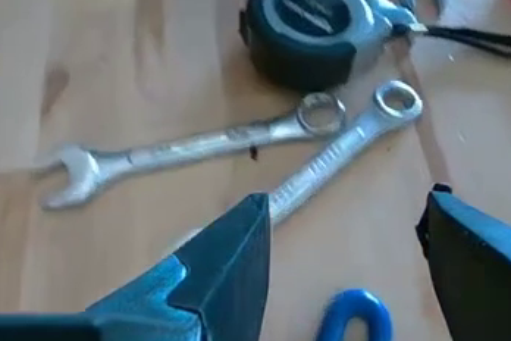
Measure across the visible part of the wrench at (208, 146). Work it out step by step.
Physical size ≈ 12.7 cm
Opposite edges: (68, 176), (344, 118)
Apparent size = √((344 - 68)² + (176 - 118)²) = 282 px
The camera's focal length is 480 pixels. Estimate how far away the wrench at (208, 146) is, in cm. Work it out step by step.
Distance from the camera = focal length × physical size / apparent size = 480 × 12.7 / 282 = 21.6 cm
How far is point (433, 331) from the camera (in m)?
0.185
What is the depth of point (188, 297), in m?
0.061
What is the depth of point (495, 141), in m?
0.229
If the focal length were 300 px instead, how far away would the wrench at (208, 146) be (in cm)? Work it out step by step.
Distance from the camera = focal length × physical size / apparent size = 300 × 12.7 / 282 = 13.5 cm
